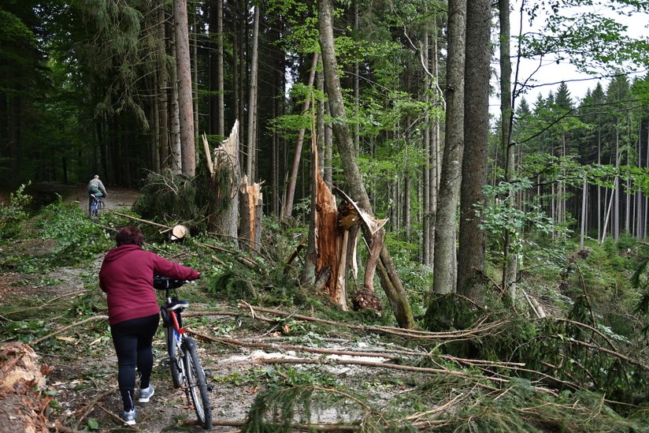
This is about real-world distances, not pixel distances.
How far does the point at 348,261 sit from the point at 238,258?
8.83 feet

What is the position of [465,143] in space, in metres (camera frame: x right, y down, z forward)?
(2.32, -1.19, 8.13)

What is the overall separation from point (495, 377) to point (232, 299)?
189 inches

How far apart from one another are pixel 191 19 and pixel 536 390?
21.6m

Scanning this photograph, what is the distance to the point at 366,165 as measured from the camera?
17525 millimetres

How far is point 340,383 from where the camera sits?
219 inches

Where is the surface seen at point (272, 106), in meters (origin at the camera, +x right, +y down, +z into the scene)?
(-2.92, -6.25, 28.27)

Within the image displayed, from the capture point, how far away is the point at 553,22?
7.72m

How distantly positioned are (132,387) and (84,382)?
4.16ft

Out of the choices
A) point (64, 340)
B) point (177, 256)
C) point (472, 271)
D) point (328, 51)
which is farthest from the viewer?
point (177, 256)

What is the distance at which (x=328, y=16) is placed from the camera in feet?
31.0

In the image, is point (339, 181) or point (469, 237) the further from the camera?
point (339, 181)

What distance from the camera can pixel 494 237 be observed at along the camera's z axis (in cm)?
1005

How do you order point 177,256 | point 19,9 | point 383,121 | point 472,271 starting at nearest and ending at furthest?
point 472,271
point 177,256
point 383,121
point 19,9

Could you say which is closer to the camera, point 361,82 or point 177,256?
point 177,256

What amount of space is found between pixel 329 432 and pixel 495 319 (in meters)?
3.48

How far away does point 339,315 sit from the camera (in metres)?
8.46

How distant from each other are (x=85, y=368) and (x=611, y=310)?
927 centimetres

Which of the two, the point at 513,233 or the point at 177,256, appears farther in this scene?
the point at 177,256

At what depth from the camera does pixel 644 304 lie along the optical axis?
526 cm

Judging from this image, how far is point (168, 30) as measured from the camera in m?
19.8

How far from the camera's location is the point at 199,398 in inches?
178

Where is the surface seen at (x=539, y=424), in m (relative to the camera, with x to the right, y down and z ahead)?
(2.13, 2.06, 4.87)
